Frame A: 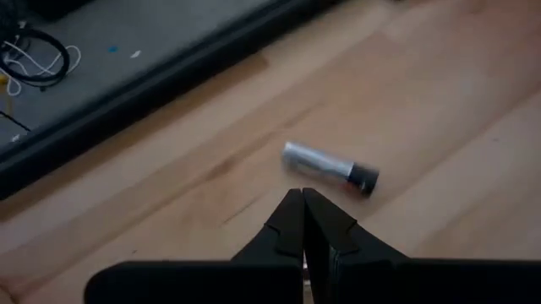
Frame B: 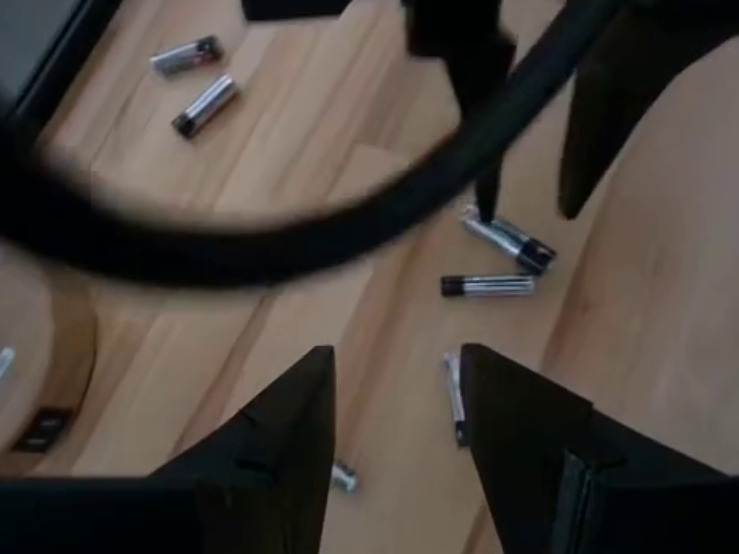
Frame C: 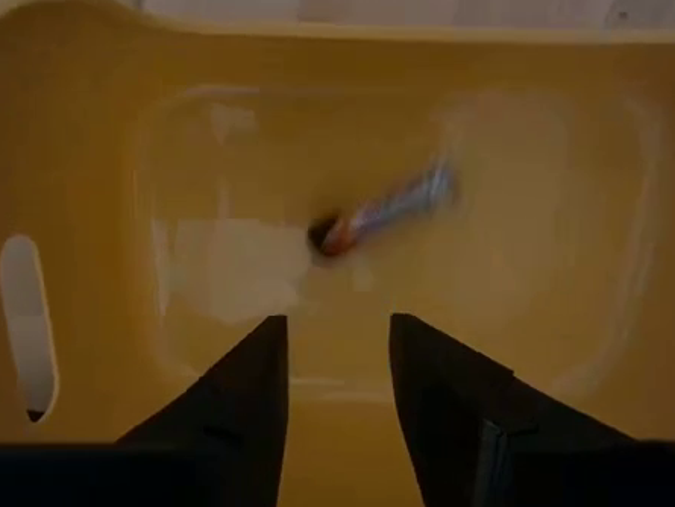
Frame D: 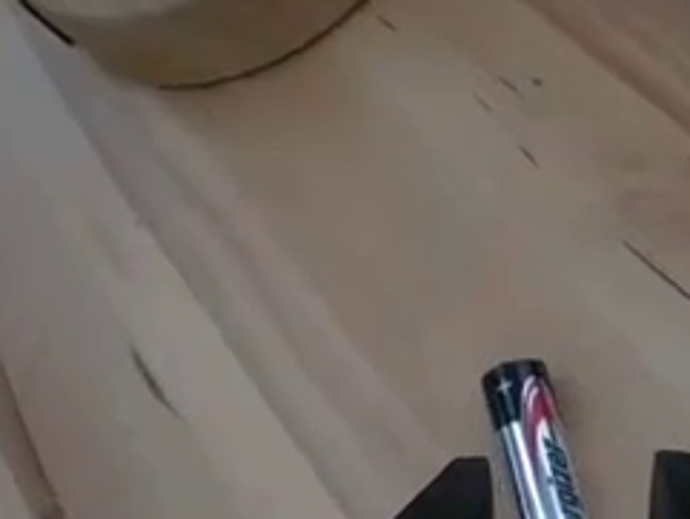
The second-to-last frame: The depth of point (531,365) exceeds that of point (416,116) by 3.3cm.
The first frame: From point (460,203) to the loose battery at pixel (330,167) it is 6.5cm.
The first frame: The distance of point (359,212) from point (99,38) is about 192.2cm.
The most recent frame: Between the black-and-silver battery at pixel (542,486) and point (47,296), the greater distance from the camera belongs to point (47,296).
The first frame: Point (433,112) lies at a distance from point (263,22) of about 12.1cm.
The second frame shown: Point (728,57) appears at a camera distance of 25.6cm.
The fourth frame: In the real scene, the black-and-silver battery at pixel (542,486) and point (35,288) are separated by 16.7cm, point to point.
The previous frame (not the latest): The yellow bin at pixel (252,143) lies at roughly 15.7cm from the camera.
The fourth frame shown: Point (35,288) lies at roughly 28.0cm from the camera.
